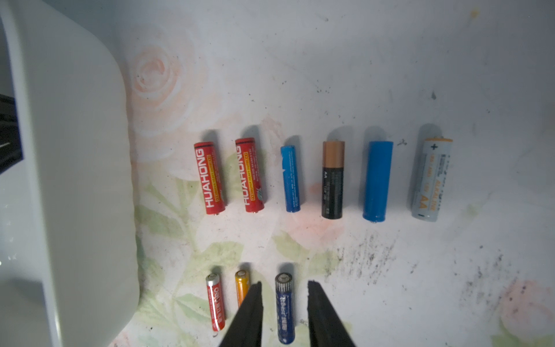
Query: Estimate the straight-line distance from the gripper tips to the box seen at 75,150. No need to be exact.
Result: 13 cm
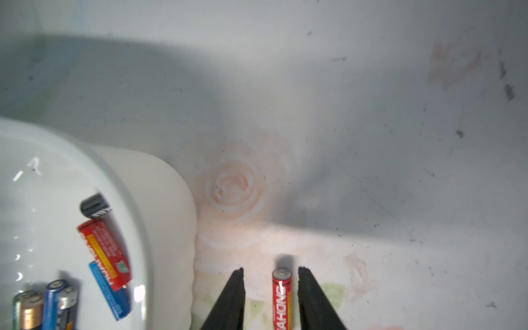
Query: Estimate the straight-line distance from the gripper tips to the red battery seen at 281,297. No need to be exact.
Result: 4 cm
